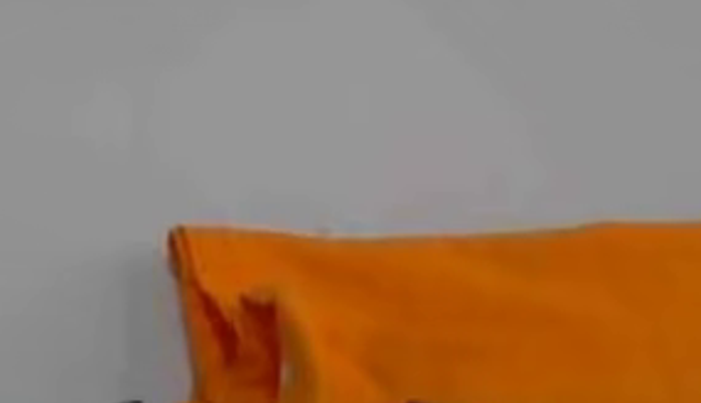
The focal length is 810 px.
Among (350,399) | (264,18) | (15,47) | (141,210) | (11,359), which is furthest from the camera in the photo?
(264,18)

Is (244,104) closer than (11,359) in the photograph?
No

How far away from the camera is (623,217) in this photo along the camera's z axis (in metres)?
0.348

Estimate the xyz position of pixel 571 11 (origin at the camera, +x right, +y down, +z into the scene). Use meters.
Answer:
(0.123, -0.107, 0.480)

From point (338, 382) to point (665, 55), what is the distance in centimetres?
29.9

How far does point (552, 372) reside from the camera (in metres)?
0.280

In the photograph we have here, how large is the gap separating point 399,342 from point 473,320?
29mm

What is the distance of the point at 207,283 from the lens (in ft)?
0.838

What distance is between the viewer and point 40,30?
0.351 m

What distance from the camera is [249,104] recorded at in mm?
346

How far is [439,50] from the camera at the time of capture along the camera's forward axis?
41.5 centimetres

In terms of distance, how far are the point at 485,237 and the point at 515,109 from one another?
0.333 feet

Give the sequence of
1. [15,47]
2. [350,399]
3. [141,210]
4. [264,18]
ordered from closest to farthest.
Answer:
[350,399], [141,210], [15,47], [264,18]

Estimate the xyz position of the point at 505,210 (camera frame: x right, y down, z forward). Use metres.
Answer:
(0.060, 0.004, 0.334)

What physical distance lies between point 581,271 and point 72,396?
0.615 feet

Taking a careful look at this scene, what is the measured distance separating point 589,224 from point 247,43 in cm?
17.1

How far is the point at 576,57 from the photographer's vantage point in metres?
0.439

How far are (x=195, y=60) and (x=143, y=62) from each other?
0.024m

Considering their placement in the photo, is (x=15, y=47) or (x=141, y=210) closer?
(x=141, y=210)

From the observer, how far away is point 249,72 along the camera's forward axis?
0.364m

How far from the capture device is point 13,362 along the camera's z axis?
0.227 meters

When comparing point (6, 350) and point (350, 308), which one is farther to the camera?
point (350, 308)

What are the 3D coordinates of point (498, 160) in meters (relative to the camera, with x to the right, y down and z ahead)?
(0.061, -0.017, 0.357)
